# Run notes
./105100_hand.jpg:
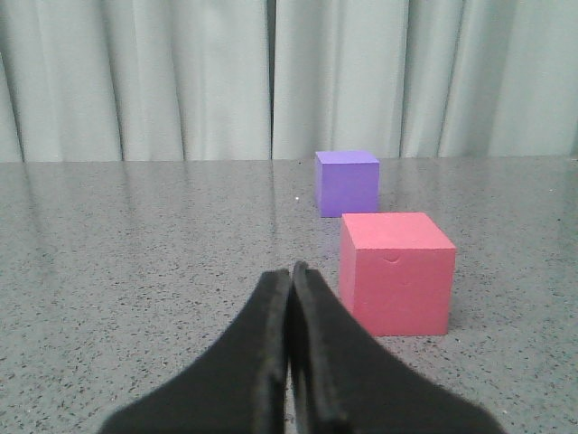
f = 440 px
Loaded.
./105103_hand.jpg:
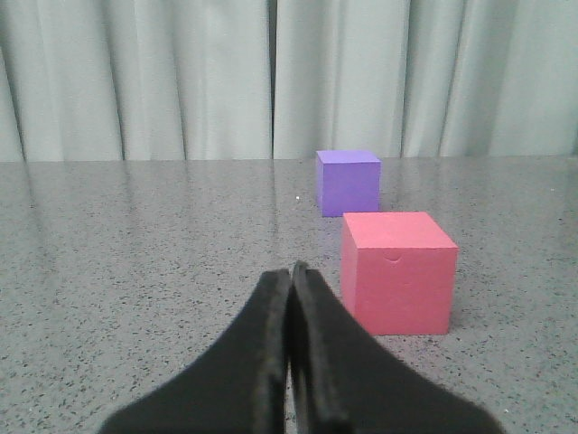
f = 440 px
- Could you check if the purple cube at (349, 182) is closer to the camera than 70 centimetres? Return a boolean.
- true
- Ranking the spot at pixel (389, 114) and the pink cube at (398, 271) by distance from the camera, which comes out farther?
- the spot at pixel (389, 114)
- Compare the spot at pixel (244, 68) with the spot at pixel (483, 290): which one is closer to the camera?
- the spot at pixel (483, 290)
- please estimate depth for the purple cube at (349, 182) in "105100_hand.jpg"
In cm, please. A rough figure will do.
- 46 centimetres
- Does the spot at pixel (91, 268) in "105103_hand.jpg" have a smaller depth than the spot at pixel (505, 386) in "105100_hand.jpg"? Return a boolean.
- false
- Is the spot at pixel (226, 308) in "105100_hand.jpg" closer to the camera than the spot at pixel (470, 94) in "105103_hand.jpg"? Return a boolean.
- true
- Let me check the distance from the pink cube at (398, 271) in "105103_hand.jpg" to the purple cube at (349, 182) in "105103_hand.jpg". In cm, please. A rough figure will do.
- 21 centimetres
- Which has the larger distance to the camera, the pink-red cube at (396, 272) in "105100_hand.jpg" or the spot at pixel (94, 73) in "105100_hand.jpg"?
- the spot at pixel (94, 73) in "105100_hand.jpg"
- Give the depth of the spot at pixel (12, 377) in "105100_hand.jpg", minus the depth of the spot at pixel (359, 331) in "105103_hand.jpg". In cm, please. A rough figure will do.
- 16 centimetres
